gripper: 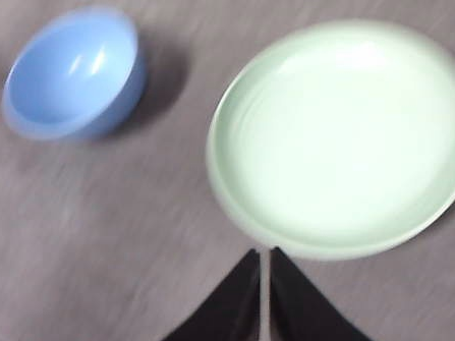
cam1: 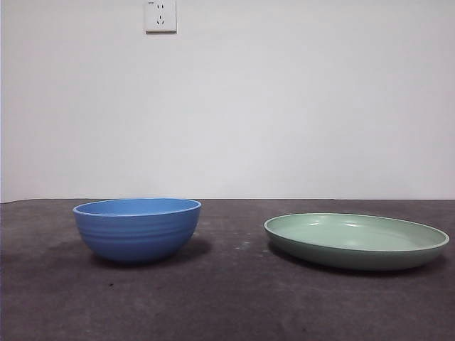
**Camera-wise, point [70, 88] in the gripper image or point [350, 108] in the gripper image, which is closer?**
point [350, 108] in the gripper image

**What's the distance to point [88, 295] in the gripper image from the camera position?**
385 mm

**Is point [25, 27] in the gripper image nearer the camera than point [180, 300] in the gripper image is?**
no

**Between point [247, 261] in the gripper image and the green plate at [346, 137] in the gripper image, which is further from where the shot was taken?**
the green plate at [346, 137] in the gripper image

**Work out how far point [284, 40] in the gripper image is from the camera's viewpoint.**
398 mm

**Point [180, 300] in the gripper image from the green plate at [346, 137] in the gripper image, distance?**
181 mm

